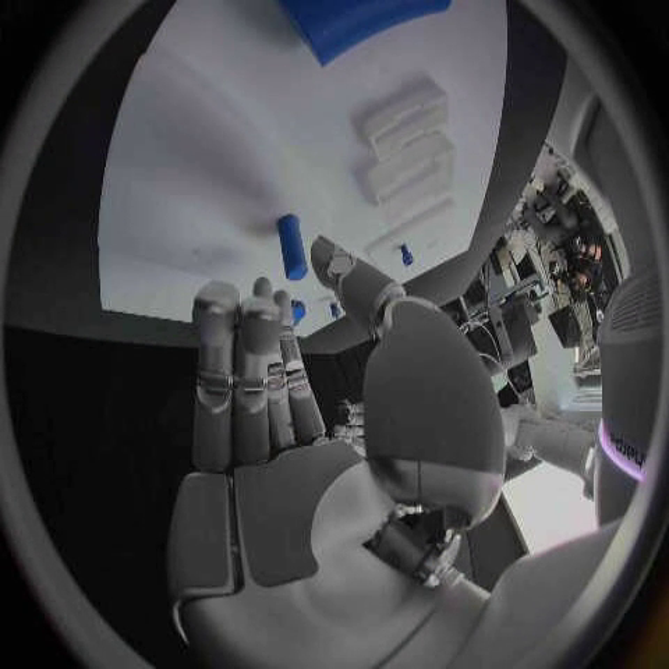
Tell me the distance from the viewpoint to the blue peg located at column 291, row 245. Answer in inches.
Somewhere near 5.1 in.
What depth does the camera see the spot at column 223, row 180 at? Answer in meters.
That's 0.094 m.
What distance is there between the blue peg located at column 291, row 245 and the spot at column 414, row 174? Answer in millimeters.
Straight line: 113 mm.
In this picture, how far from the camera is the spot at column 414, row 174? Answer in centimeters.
12.7 cm.
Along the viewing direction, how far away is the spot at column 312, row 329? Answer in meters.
0.425 m, roughly.
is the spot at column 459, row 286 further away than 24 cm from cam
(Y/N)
Y
